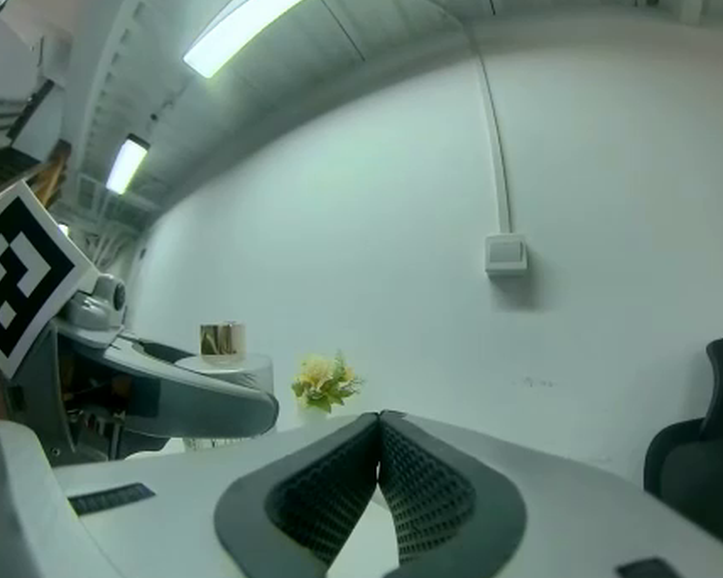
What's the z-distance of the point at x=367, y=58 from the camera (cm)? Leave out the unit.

107.4

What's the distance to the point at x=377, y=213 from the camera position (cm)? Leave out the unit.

73.1

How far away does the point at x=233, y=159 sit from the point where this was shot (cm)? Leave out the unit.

156.7

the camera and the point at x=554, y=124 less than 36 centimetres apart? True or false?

False

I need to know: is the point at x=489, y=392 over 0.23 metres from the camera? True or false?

True

